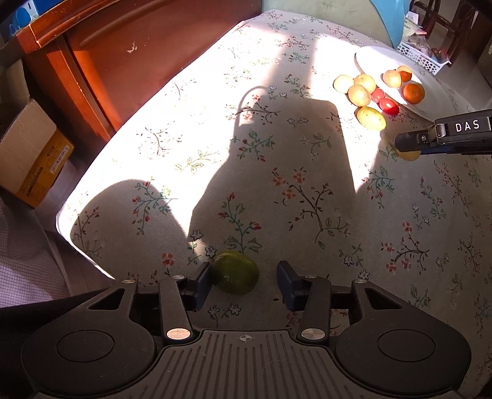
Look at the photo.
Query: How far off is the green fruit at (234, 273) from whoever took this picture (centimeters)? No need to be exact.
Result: 14 centimeters
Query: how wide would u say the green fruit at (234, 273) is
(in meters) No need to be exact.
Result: 0.03 meters
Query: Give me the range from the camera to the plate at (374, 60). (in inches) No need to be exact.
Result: 12 inches
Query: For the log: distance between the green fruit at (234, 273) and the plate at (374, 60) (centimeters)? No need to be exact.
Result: 42 centimeters
